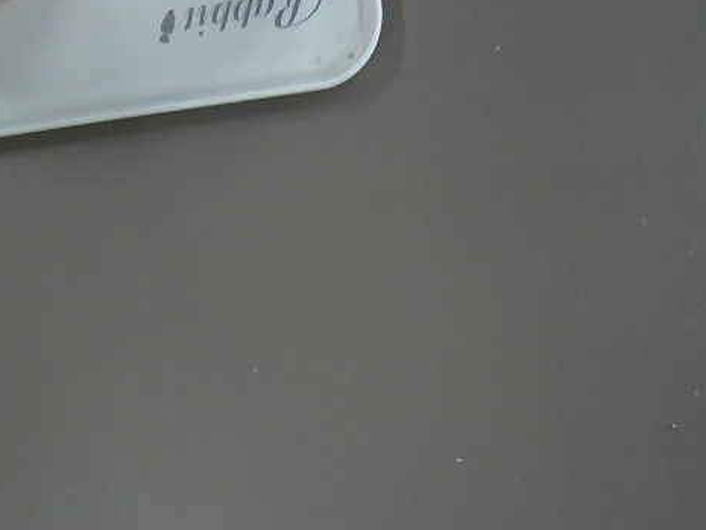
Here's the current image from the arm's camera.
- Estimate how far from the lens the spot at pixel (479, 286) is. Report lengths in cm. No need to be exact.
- 35 cm
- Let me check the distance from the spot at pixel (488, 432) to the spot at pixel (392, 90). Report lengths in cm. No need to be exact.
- 18 cm
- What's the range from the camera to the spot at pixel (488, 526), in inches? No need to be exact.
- 14 in
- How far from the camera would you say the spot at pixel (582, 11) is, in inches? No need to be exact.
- 13 in
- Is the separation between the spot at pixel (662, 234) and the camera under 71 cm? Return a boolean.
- true
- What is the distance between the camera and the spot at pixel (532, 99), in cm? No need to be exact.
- 34 cm
